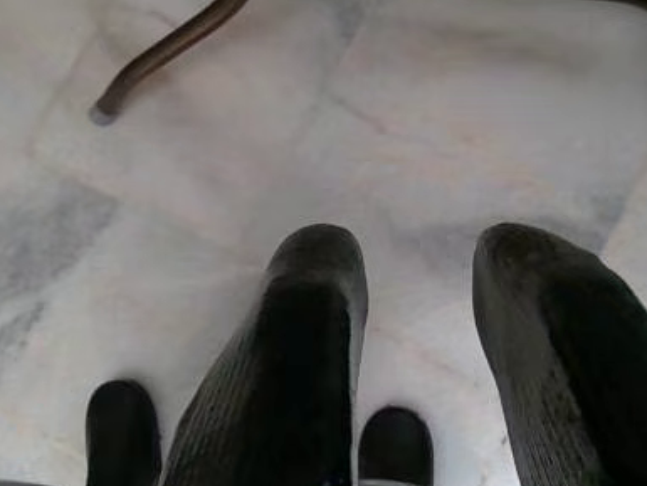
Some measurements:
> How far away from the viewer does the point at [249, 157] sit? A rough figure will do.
About 72 centimeters.
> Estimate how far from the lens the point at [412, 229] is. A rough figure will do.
About 68 centimeters.
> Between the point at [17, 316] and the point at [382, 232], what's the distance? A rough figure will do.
About 40 centimeters.
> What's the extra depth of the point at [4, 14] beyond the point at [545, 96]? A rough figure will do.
About 15 centimeters.
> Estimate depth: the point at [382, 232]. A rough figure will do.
About 68 centimeters.
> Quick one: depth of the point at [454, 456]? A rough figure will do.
About 64 centimeters.
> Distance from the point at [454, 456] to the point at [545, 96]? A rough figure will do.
About 36 centimeters.
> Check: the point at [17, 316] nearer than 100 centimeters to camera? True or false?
True.
